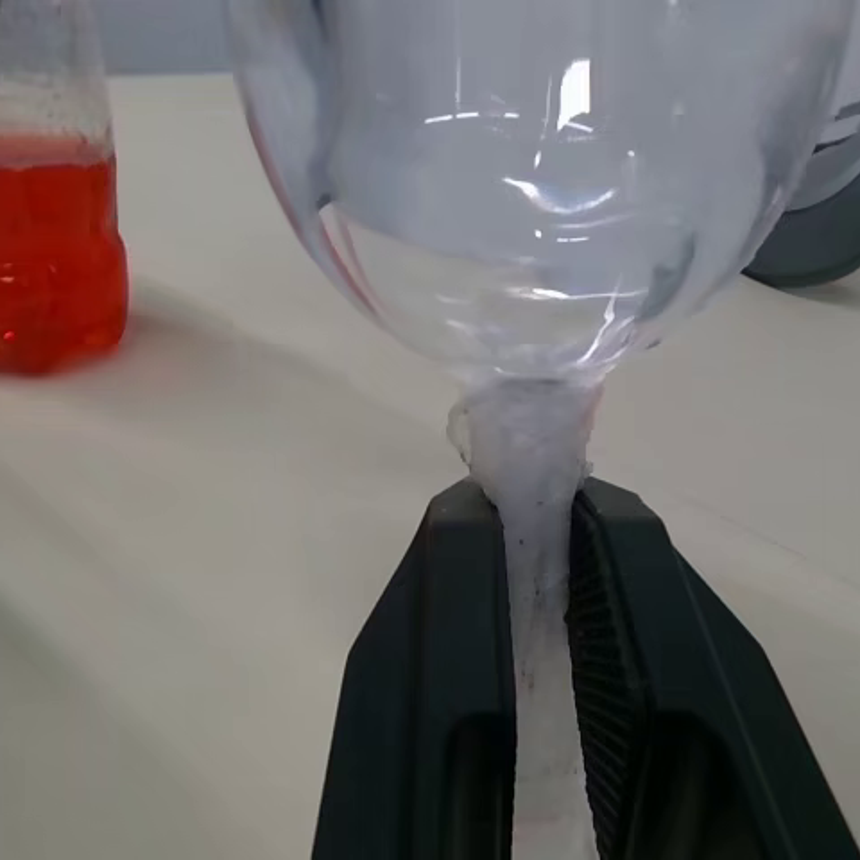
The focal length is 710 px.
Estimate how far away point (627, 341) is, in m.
0.099
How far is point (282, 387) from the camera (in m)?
0.263
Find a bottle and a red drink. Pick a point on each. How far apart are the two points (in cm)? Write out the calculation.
Bottle: pixel (2, 156), depth ≈ 20.6 cm
Red drink: pixel (9, 249), depth ≈ 21.6 cm
Difference in the image plane ≈ 2.5 cm
Depth difference = 21.6 - 20.6 = 1.0 cm
Total distance = sqrt(difference in the image plane^2 + depth difference^2) = sqrt(2.5^2 + 1.0^2) = 2.7 cm
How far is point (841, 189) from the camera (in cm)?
37.0
